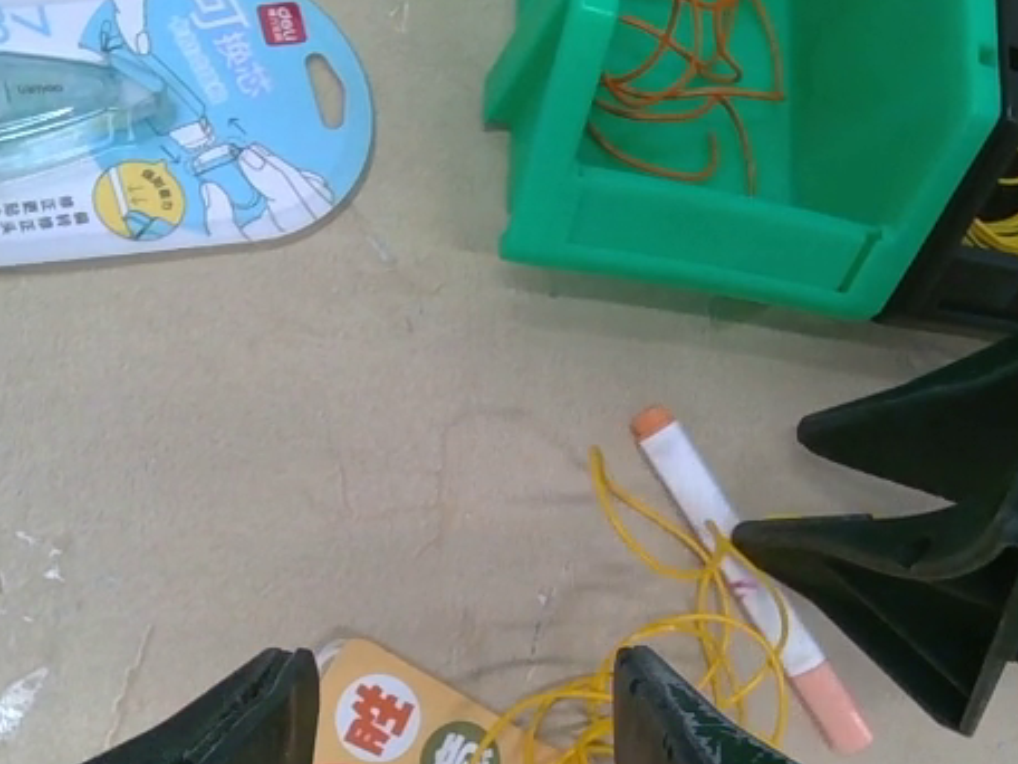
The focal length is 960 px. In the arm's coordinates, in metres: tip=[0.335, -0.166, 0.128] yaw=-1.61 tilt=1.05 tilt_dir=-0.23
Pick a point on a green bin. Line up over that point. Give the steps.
Green bin: at (869, 139)
Spot straight below the gripper: (345, 676)
Offset right in the picture ≈ 0.143 m
Offset up in the picture ≈ 0.159 m
Picture right, in the arm's axes = (cos(yaw), sin(yaw)) = (cos(-1.61), sin(-1.61)) = (-0.039, -0.999)
Picture up, in the arm's axes = (-sin(yaw), cos(yaw)) = (0.999, -0.039)
Move = offset right × picture right + offset up × picture up = 0.143 × (-0.039, -0.999) + 0.159 × (0.999, -0.039) = (0.153, -0.149) m
Target = tip + move = (0.335, -0.166) + (0.153, -0.149) = (0.488, -0.315) m
Length of the move = √(0.153² + (-0.149)²) = 0.214 m
Lined up before the move (within 0.02 m)? 0.214 ≥ 0.02, so no
